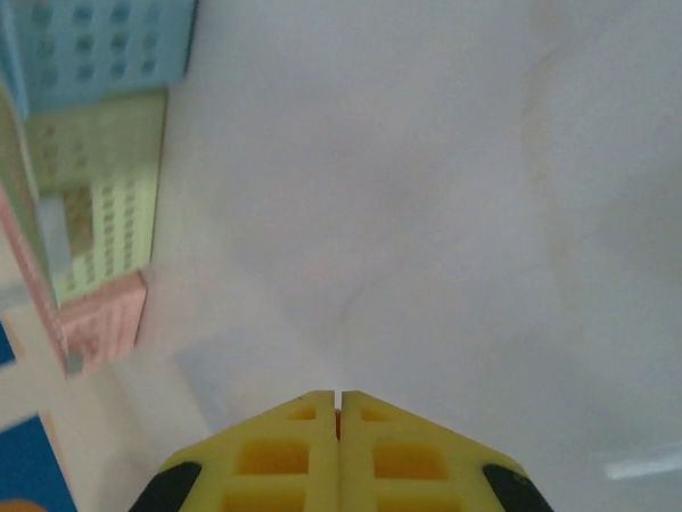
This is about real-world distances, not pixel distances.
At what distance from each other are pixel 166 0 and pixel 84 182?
0.13 metres

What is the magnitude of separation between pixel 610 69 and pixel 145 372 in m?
0.62

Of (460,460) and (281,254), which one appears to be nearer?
(460,460)

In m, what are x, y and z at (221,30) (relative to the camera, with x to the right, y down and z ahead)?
(-0.056, -0.105, 0.206)

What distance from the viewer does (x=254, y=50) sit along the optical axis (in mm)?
192

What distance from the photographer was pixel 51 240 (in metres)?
0.29

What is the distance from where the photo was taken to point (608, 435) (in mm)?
125

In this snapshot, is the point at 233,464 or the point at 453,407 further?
the point at 453,407

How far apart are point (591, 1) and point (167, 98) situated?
242 millimetres

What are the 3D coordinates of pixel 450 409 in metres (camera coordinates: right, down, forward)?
(0.041, 0.058, 0.170)

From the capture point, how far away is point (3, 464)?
0.73m

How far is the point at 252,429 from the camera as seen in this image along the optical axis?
0.241 feet

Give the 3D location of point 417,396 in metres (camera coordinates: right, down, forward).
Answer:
(0.031, 0.057, 0.183)

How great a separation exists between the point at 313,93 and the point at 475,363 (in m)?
0.12

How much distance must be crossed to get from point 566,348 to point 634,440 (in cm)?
2.8

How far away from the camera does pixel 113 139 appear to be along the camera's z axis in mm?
266

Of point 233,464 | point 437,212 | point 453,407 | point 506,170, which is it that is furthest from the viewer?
point 453,407

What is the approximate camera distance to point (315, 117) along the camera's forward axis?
0.18m

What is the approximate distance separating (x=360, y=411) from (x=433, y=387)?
0.330ft

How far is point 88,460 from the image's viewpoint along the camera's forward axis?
2.575ft

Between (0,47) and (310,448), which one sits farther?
(0,47)

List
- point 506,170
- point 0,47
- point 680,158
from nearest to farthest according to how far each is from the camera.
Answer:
point 680,158, point 506,170, point 0,47

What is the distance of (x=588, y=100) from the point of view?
0.10m
